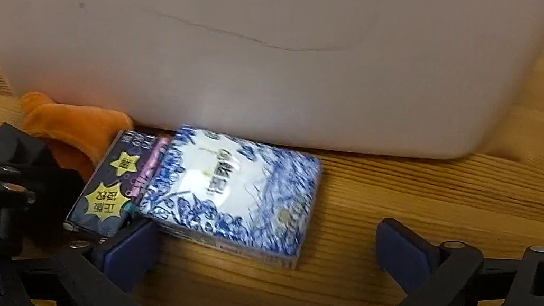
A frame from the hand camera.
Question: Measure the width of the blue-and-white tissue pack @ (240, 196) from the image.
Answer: ~6.3 cm

